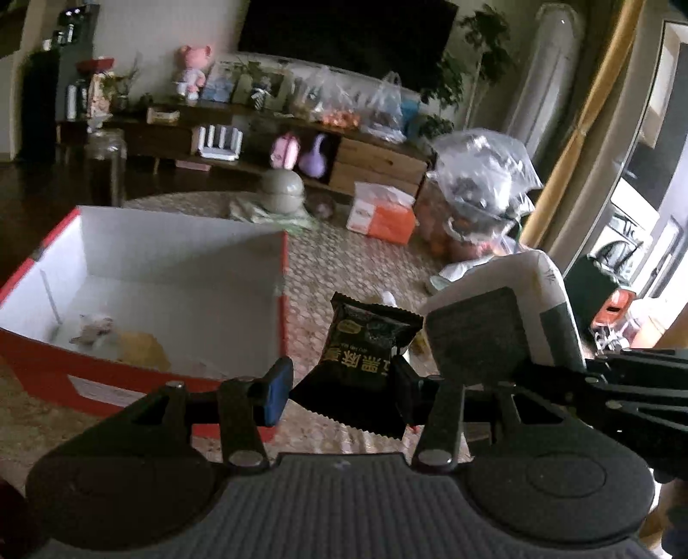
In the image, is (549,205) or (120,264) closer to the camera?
(120,264)

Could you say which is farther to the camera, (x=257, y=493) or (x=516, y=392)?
(x=516, y=392)

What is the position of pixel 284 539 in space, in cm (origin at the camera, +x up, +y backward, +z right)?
(-4.0, -3.8, -0.9)

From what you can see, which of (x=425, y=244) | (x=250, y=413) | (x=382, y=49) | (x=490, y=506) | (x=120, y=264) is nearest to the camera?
(x=490, y=506)

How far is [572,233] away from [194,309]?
1.884m

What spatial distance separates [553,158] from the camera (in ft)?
4.566

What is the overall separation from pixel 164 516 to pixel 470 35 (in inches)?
80.22

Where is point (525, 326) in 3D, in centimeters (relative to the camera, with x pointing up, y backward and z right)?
(-2.1, -15.3, 10.0)

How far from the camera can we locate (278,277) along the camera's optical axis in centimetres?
30.3

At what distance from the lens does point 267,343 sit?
1.170 feet

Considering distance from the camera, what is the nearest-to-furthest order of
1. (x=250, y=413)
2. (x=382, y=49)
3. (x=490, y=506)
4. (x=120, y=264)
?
(x=490, y=506), (x=250, y=413), (x=120, y=264), (x=382, y=49)

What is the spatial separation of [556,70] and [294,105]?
150.2 cm

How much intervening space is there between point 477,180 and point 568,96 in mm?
1521

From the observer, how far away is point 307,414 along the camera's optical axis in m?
0.302

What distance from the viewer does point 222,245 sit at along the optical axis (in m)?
0.357

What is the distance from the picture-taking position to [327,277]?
49.5 cm

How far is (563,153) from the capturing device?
4.353ft

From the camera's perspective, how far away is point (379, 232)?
24.98 inches

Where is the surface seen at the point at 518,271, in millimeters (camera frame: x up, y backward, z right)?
(8, -158, 98)

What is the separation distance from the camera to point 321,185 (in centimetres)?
173.1

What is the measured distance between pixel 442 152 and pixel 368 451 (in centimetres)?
54.5

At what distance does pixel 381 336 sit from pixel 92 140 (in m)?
0.461

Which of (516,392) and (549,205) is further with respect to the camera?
(549,205)
